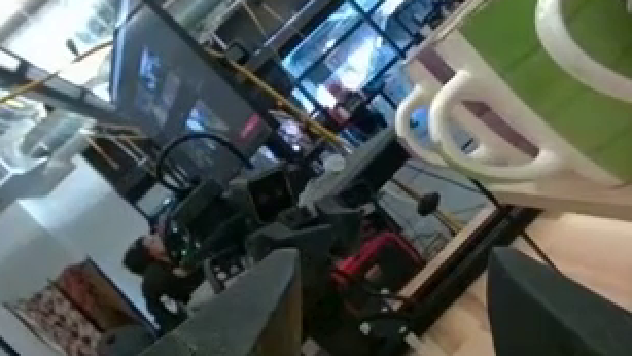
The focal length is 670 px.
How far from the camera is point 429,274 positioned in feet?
2.898

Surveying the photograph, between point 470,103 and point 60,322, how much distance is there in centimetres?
593.5

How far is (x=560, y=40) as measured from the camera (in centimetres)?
19.7

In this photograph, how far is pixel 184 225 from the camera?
66.6 cm

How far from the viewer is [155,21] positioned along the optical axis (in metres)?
1.218

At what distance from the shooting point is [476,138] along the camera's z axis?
1.291 feet

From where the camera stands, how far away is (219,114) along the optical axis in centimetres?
126.6

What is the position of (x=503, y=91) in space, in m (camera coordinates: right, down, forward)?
(0.080, -0.037, 0.280)

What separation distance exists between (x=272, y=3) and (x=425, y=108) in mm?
5658

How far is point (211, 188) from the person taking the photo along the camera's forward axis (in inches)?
26.78

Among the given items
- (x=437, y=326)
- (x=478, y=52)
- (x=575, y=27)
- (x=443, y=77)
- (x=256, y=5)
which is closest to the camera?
(x=575, y=27)

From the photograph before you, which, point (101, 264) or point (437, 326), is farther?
point (101, 264)

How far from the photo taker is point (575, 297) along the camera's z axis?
0.084 m

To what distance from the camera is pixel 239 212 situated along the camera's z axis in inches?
26.47

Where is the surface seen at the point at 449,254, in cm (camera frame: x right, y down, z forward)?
(17.9, 10.1, 88.5)

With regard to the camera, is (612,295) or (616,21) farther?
(612,295)

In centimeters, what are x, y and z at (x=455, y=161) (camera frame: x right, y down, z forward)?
(8.5, -1.0, 39.8)

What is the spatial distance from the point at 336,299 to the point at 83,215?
18.271ft

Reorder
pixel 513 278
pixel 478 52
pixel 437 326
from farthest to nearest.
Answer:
pixel 437 326 > pixel 478 52 > pixel 513 278

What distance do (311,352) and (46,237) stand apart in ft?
17.976

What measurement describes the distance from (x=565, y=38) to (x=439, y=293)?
1.986 feet

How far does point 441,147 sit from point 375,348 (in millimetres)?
432

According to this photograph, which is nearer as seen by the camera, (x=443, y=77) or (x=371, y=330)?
(x=443, y=77)
